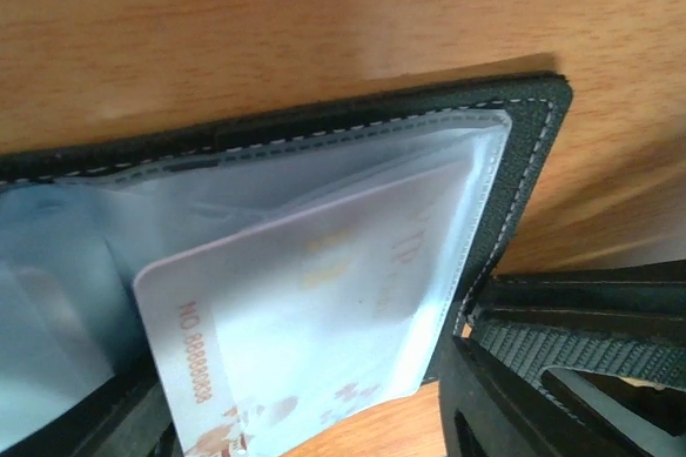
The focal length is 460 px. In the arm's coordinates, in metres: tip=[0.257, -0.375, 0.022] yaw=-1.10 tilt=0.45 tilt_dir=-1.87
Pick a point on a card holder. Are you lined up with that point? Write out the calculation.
Card holder: at (155, 196)
Where the gripper would land: (317, 361)
Error right in the picture ≈ -0.020 m
Error up in the picture ≈ 0.048 m
Picture right, in the arm's axes = (cos(yaw), sin(yaw)) = (cos(-1.10), sin(-1.10)) = (0.454, -0.891)
Picture up, in the arm's axes = (-sin(yaw), cos(yaw)) = (0.891, 0.454)
Move = error right × picture right + error up × picture up = -0.020 × (0.454, -0.891) + 0.048 × (0.891, 0.454) = (0.034, 0.040) m
New position = tip + move = (0.257, -0.375) + (0.034, 0.040) = (0.291, -0.335) m
Distance to move = √(0.034² + 0.040²) = 0.052 m
Lined up (within 0.02 m)? 0.052 ≥ 0.02, so no
